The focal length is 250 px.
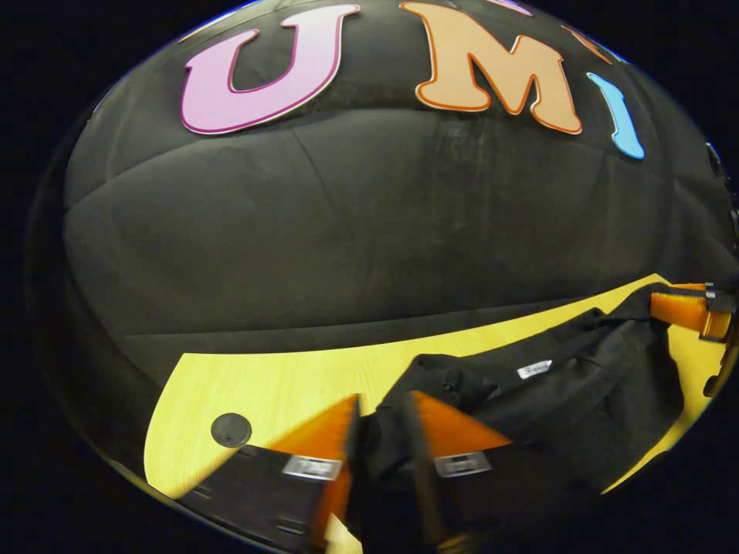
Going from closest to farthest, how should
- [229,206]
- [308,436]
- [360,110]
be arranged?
[308,436] → [360,110] → [229,206]

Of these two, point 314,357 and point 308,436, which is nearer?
point 308,436

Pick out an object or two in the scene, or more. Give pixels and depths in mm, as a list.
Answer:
- wooden table (260,385): 245 mm

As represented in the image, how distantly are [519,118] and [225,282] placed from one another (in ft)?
1.734

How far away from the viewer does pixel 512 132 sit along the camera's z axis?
252 millimetres

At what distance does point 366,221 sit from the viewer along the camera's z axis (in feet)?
1.050

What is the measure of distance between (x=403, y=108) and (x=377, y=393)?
0.387 meters

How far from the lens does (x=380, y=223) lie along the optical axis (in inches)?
12.74

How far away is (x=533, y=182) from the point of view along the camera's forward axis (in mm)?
291

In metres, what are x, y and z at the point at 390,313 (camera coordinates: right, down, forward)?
(0.035, 0.069, 0.400)

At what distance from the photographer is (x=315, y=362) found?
11.23 inches

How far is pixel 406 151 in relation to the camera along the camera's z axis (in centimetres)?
27.3

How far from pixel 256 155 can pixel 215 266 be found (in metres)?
0.188

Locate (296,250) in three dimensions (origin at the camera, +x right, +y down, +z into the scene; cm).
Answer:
(-10.0, -4.1, 32.4)

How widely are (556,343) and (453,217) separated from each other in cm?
25.2

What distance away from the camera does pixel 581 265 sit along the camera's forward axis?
0.360 meters

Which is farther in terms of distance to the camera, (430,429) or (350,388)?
(350,388)

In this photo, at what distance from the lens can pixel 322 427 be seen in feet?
0.304
